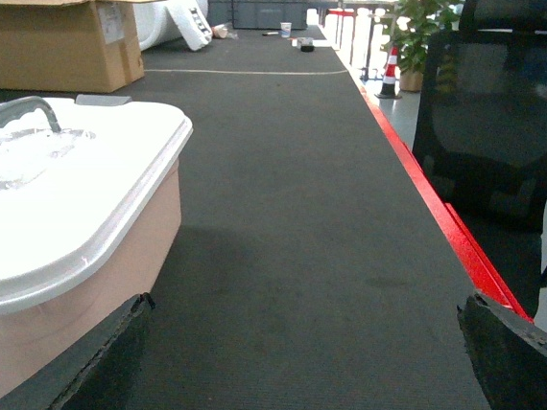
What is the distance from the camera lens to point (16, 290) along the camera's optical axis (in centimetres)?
20.3

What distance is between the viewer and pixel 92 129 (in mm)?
387

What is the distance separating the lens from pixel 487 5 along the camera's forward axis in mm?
1114

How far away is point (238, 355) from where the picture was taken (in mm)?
342

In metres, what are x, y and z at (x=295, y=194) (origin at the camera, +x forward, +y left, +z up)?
(0.616, -0.034, 0.015)

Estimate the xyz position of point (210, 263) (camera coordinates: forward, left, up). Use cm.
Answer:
(45.4, 7.5, -7.1)

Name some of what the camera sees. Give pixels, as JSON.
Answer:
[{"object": "black chair", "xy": [493, 124]}]

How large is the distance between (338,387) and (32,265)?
24.6cm

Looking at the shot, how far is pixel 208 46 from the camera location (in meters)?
2.064

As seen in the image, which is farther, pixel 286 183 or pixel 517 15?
pixel 517 15

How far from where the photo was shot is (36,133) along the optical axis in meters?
0.370

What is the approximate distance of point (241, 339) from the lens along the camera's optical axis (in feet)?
1.174

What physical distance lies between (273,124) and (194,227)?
1.569 feet

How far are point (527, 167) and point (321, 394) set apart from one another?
113.5 centimetres

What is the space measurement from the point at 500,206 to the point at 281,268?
1052 mm

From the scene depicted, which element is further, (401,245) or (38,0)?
(38,0)

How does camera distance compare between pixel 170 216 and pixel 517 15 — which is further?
pixel 517 15

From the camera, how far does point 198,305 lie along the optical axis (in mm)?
394
